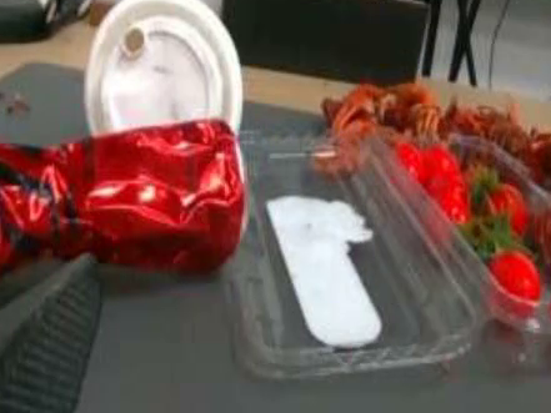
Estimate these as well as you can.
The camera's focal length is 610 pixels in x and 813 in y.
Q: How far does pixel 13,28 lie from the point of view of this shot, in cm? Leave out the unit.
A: 58.9
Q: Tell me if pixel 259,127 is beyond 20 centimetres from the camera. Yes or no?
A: yes
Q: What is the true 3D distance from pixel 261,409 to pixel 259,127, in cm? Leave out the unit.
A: 29.2
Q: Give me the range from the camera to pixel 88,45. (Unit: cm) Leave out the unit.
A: 62.8
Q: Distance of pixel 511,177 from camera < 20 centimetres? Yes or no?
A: no
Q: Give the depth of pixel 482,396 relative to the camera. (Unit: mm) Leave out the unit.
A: 243
